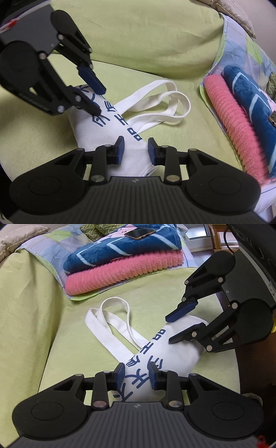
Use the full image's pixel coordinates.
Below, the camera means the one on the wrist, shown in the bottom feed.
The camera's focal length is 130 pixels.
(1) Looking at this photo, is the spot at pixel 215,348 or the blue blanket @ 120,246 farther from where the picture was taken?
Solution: It's the blue blanket @ 120,246.
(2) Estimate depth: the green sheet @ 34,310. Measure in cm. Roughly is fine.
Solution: 37 cm from the camera.
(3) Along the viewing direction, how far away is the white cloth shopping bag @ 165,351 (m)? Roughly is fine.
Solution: 0.17 m or so.
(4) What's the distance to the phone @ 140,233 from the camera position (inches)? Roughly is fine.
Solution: I'd say 13 in.
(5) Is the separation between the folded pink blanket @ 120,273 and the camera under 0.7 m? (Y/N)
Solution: Y
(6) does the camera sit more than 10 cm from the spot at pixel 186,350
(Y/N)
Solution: Y
